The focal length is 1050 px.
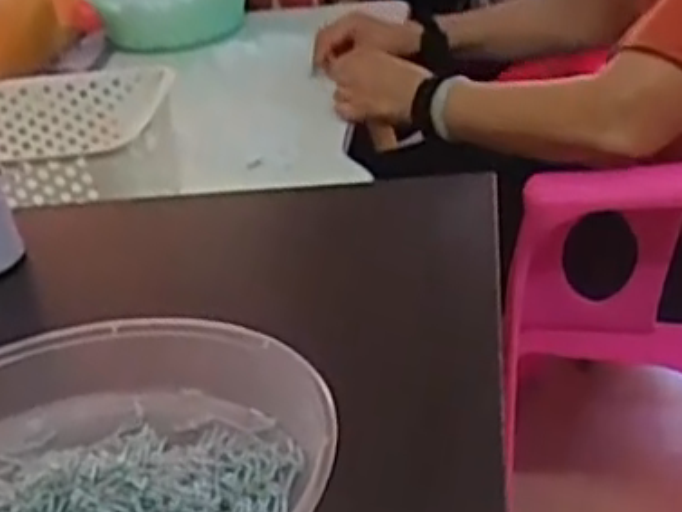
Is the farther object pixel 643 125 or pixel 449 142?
pixel 449 142

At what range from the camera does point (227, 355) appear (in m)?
0.544

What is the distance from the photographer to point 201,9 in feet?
5.229

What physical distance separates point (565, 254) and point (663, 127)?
0.162 meters

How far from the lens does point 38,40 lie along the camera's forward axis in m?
1.665

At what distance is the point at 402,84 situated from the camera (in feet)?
3.836

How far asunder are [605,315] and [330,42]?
50.0 centimetres

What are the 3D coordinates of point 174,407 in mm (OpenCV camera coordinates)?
(-83, 77, 541)

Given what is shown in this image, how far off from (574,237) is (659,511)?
0.511 m

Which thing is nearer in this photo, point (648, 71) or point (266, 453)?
point (266, 453)

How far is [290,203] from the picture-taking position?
79.9 centimetres

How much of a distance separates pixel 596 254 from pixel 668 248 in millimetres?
73

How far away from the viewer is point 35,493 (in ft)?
1.510

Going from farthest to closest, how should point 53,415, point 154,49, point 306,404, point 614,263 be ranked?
point 154,49
point 614,263
point 53,415
point 306,404

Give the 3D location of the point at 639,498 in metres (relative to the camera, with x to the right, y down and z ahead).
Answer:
(0.395, 0.322, 1.356)

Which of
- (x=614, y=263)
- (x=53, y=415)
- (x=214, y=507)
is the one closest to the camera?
(x=214, y=507)

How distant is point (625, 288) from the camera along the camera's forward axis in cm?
111.2

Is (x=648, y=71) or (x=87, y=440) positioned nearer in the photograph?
(x=87, y=440)

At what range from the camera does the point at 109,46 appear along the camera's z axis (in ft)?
5.391

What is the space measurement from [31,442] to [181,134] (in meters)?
0.602

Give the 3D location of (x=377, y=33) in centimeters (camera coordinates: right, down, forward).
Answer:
(4.9, -28.9, 138.6)

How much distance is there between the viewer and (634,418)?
5.434ft

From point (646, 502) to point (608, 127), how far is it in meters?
0.596
